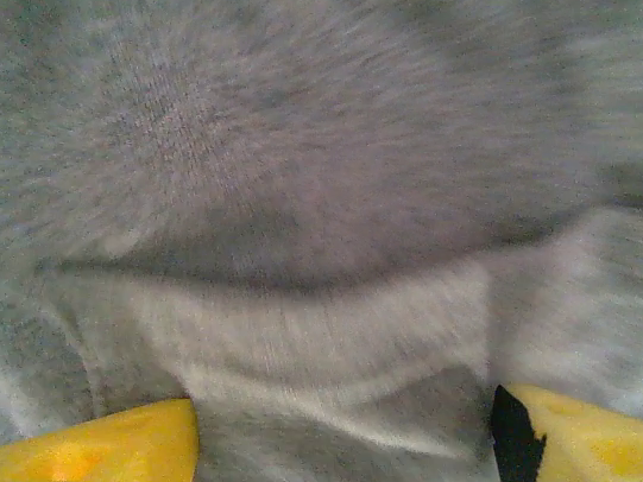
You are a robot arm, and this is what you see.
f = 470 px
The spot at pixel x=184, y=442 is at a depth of nine centimetres.
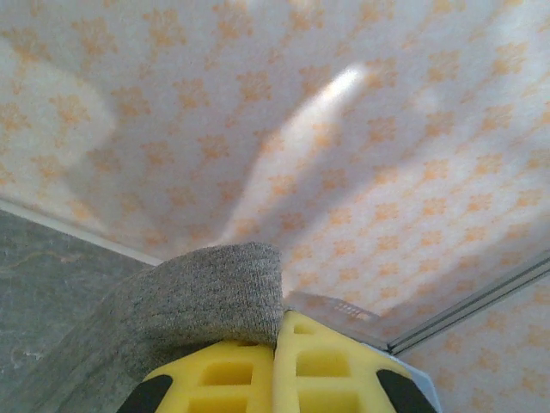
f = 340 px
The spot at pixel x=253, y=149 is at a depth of fifty-seven centimetres.
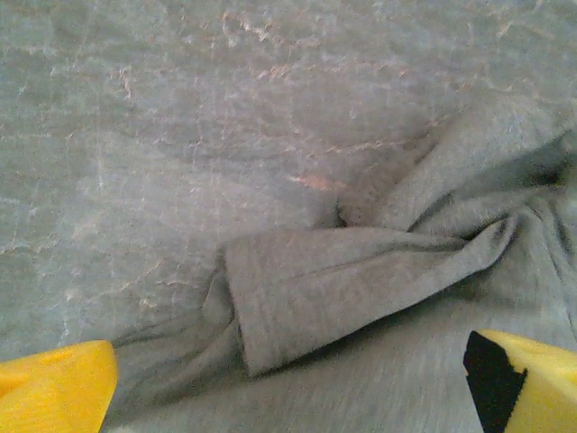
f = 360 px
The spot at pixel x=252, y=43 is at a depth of twenty-seven centimetres.
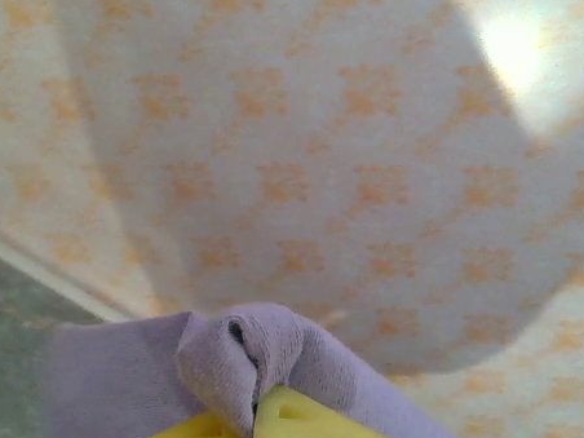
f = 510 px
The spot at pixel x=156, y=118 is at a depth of forty-eight centimetres.
